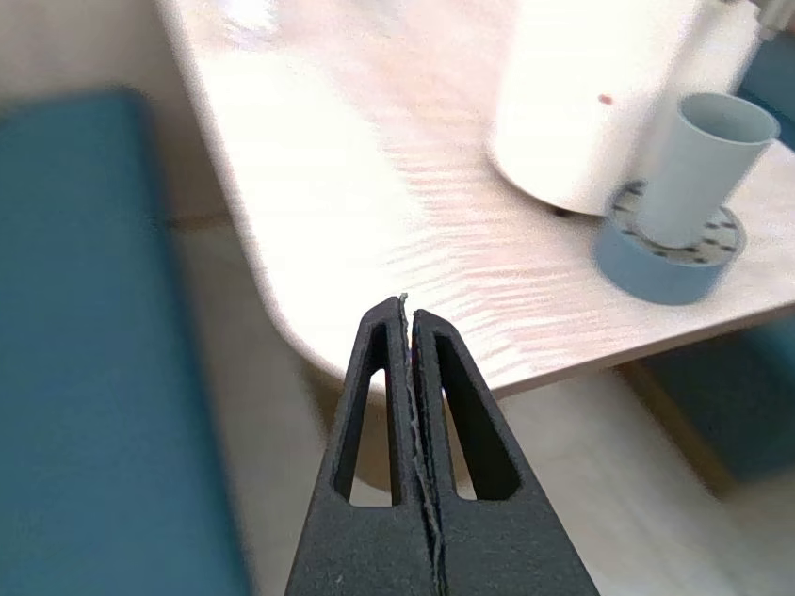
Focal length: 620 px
**Question:** Grasp planning: width of the grey-blue cup? Answer in mm.
**Answer:** 61

**Question:** I'd like the distance from the camera to the round drip tray. Answer in mm.
**Answer:** 517

**Question:** Q: distance between the grey-blue cup at (x=741, y=123) and the round drip tray at (x=670, y=276)? Answer in mm.
**Answer:** 126

